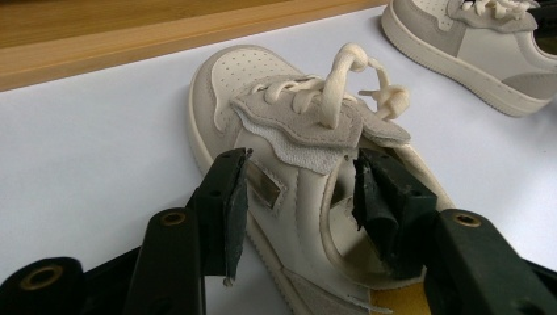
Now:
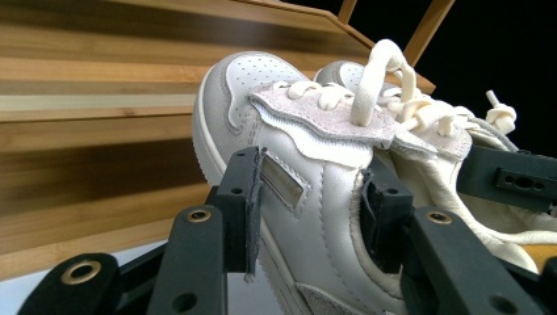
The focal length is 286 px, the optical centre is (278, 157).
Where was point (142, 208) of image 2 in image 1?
[86, 17]
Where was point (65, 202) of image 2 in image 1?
out of view
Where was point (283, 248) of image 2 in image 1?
moved
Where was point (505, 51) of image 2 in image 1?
out of view
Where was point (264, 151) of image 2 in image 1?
moved
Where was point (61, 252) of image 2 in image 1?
out of view
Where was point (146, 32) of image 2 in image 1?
out of view
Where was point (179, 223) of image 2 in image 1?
on the gripper
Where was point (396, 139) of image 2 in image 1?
moved
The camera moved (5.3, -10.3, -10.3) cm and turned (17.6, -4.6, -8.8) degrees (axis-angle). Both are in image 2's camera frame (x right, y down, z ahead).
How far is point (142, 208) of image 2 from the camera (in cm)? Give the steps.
Match in image 1: (86, 17)
Lens distortion: small
With the camera's turn undone = (86, 17) rotated by (-17.6, 4.6, 8.8) degrees = (149, 96)
Parallax in y = 96 - 208 = -112 px
Pixels from centre = 96 - 157 = -61 px
Depth = (focal length * move down - pixels from centre * move ahead) / parallax = (286 * (-10.3) - (-61) * (-10.3)) / (-112) = (-2945.8 - 628.3) / (-112) = -3574.1 / (-112) = 31.9 cm
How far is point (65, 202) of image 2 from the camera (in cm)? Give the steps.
Match in image 1: out of view, so can't triangulate
Depth by eye ~ 29.4 cm
